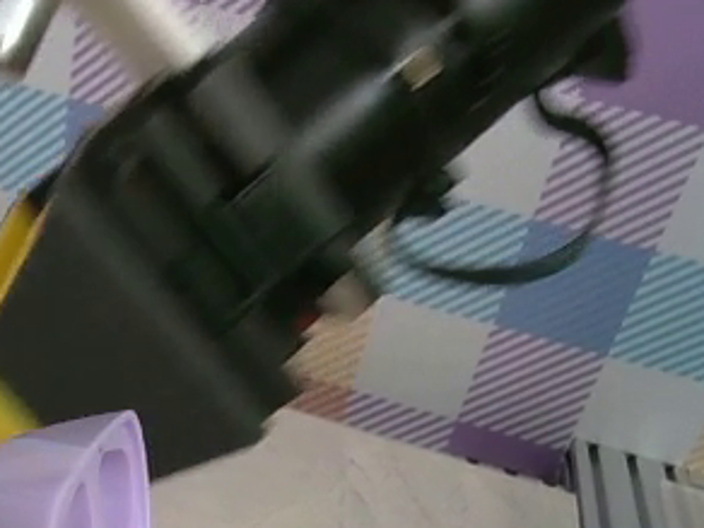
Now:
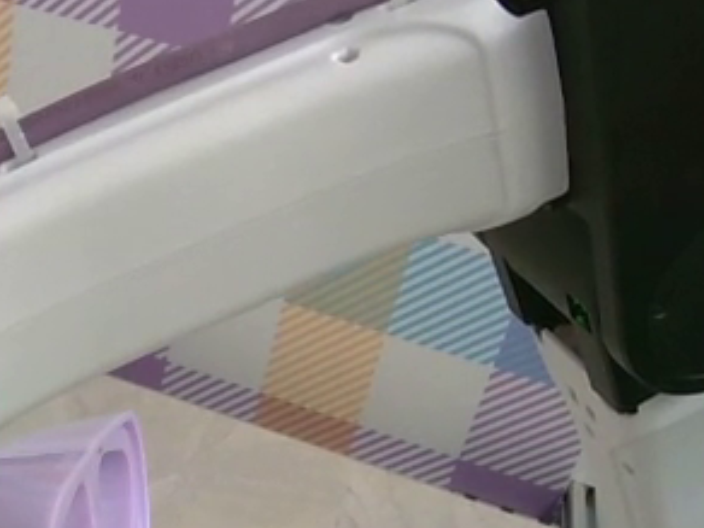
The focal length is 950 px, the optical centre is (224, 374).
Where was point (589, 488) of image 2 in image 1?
[592, 444]
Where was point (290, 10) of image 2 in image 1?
moved
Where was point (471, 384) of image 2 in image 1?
[469, 343]
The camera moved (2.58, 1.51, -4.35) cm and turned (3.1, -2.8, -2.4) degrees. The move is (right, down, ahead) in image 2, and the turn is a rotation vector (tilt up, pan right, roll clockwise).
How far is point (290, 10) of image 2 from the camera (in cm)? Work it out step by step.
In image 1: it moved, so can't triangulate
Estimated depth ≈ 22.4 cm
